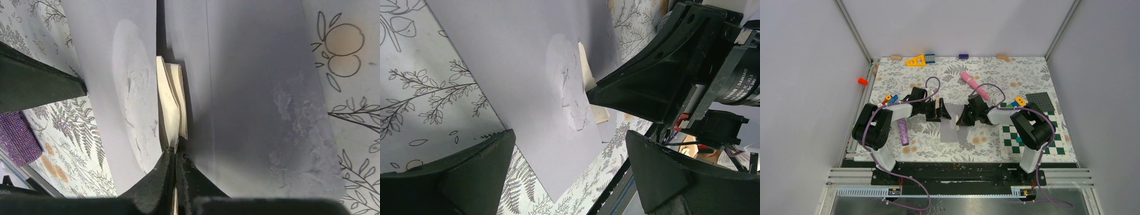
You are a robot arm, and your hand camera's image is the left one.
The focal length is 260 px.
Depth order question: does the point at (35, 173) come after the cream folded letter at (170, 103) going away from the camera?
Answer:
yes
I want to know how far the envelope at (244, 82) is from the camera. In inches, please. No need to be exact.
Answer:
4 inches.
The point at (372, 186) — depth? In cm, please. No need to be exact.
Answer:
About 9 centimetres from the camera.
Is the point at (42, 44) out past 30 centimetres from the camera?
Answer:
no
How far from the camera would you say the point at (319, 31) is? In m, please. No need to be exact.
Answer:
About 0.08 metres.
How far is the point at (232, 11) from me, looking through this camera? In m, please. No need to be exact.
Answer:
Roughly 0.10 metres.
